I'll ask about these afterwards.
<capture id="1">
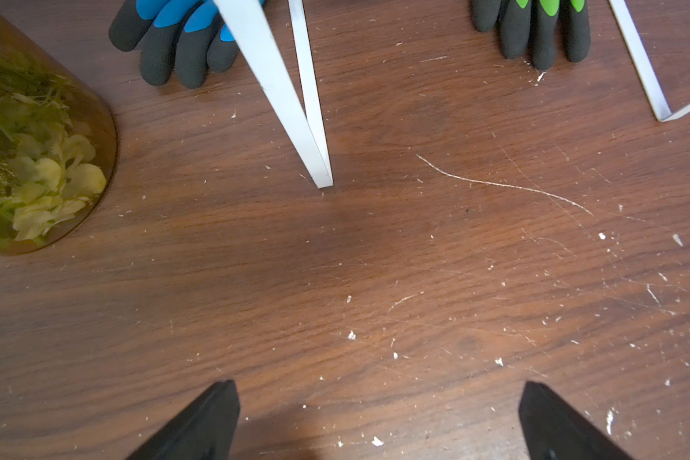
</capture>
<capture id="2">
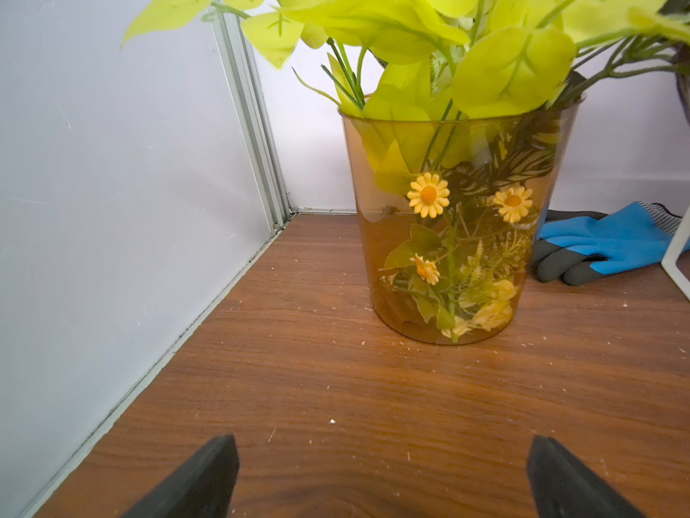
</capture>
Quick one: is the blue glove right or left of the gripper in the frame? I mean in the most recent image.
right
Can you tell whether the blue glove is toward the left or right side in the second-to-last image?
left
